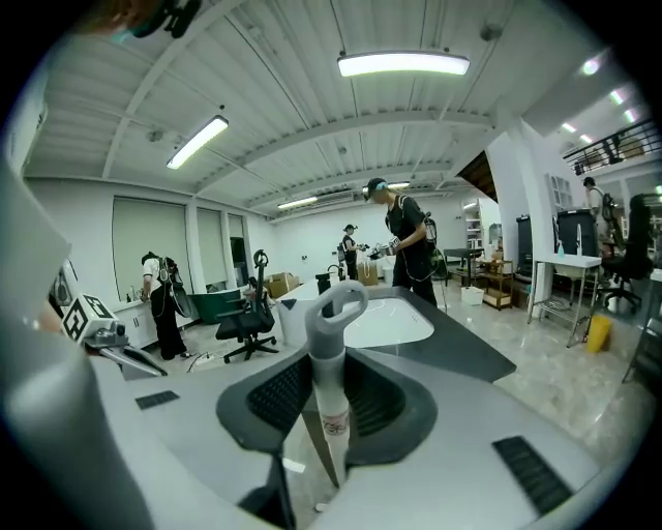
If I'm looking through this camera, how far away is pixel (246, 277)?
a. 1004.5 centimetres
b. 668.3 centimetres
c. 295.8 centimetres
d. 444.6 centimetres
d. 444.6 centimetres
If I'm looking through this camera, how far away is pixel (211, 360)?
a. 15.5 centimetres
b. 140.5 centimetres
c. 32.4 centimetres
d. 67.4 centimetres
b. 140.5 centimetres
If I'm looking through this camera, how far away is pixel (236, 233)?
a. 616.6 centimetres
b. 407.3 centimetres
b. 407.3 centimetres
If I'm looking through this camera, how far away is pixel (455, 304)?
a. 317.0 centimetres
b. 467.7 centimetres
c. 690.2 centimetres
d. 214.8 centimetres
d. 214.8 centimetres
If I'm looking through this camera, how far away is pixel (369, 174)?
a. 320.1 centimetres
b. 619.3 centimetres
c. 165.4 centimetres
a. 320.1 centimetres
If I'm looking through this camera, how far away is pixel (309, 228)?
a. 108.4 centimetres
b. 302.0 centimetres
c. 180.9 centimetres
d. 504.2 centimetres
d. 504.2 centimetres
